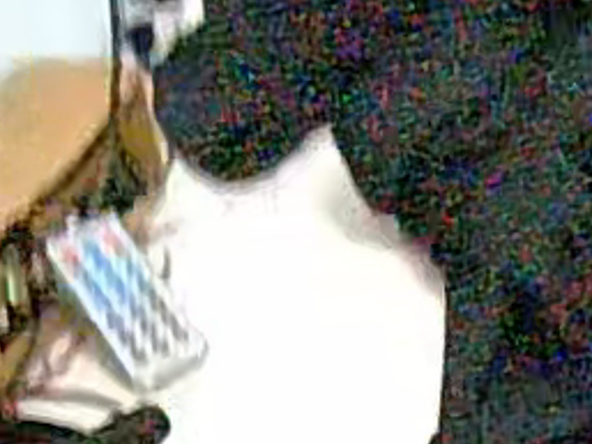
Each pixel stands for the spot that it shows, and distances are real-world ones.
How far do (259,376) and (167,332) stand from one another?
1.98 inches

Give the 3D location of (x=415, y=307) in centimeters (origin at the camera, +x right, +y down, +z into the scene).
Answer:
(5.6, 4.0, 60.4)

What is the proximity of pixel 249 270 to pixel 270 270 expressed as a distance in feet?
0.033

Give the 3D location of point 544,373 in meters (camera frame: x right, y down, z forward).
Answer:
(0.098, 0.060, 0.506)

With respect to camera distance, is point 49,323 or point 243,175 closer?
point 49,323

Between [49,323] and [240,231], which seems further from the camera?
[240,231]

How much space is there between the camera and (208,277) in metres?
0.638

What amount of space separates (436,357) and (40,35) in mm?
316

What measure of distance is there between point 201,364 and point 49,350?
73mm

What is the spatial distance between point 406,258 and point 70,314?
0.162m

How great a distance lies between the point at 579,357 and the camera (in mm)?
515

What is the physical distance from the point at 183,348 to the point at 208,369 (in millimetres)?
20

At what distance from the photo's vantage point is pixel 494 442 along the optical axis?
469mm

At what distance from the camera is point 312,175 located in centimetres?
71.1

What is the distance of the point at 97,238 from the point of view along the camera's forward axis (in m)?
0.604

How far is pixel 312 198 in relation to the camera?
695 mm

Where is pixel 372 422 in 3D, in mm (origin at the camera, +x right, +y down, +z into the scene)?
(31, 81, 524)

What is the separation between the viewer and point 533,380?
1.651 feet

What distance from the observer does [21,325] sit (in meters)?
0.596

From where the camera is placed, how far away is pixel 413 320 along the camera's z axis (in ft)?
1.951
